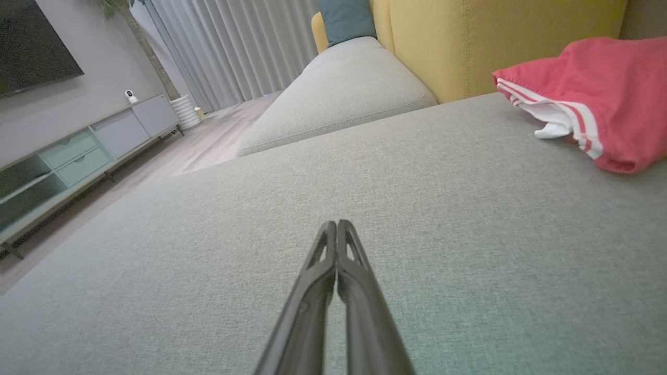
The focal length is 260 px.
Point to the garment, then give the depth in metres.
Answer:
(599, 94), 0.206 metres

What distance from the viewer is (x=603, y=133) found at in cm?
18.6

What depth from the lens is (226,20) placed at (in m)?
3.201

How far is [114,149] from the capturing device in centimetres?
215.7

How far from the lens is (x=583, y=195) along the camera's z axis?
18.4 centimetres

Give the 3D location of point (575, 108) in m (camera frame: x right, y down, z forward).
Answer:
(0.204, -0.085, 0.209)

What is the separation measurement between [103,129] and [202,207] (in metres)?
2.552

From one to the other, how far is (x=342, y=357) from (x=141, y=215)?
404mm

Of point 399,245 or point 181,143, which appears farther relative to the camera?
point 181,143

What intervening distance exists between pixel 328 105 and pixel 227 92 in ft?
12.138

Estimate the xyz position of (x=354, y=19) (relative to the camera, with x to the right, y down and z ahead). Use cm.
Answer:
(18.9, -173.0, 231.1)

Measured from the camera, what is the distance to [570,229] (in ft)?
0.549

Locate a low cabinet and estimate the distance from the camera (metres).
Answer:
[78,156], 1.858 metres

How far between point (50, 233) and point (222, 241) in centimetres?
230.0

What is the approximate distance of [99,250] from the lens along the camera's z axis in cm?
34.9

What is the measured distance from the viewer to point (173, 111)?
9.545 ft

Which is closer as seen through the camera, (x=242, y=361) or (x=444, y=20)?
(x=242, y=361)

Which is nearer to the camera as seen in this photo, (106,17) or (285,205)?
(285,205)

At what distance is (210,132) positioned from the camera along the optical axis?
274.1 cm

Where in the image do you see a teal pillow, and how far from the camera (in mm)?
(346, 20), 2315 mm
